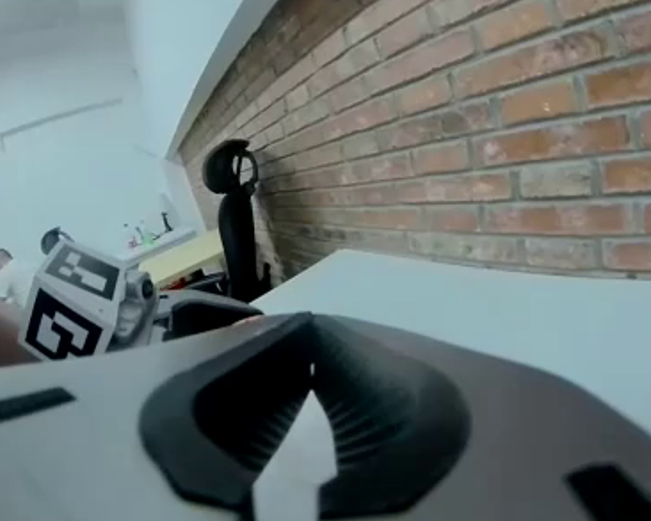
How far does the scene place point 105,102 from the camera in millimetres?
1633

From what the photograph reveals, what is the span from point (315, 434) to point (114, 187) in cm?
240.9

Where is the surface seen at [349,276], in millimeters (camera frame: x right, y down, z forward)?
(54, 37, 623)

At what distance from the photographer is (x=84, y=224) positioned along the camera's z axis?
68.38 inches

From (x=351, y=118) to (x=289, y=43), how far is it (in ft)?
0.92

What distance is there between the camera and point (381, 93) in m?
0.43

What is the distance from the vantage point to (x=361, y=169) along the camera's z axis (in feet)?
1.88

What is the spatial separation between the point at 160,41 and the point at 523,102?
4.864ft

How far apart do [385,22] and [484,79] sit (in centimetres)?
20.9

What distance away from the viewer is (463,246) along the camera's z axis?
47.3 centimetres

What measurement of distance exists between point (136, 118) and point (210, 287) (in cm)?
180.5

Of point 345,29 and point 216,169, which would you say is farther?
point 216,169

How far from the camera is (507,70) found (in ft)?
0.85

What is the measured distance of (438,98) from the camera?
1.180ft

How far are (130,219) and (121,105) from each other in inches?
39.24

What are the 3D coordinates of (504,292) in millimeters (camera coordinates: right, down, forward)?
(279, 63, 389)

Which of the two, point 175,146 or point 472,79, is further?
point 175,146

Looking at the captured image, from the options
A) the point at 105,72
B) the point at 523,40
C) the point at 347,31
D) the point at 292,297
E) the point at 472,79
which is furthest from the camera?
the point at 105,72

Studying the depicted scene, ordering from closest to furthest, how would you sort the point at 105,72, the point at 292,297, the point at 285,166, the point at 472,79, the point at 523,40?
1. the point at 523,40
2. the point at 472,79
3. the point at 292,297
4. the point at 285,166
5. the point at 105,72

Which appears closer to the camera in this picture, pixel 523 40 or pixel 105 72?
pixel 523 40

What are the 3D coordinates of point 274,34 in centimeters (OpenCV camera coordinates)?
(-14.2, -58.9, 54.0)

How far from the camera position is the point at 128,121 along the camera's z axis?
1782 mm

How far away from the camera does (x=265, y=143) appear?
83.2 centimetres
